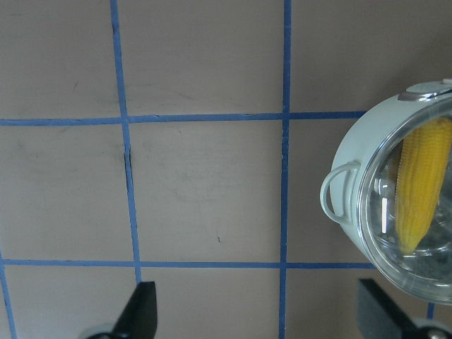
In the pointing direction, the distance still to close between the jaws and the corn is 9 inches.
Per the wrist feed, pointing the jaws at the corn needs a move up.
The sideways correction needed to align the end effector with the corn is 9 inches to the right.
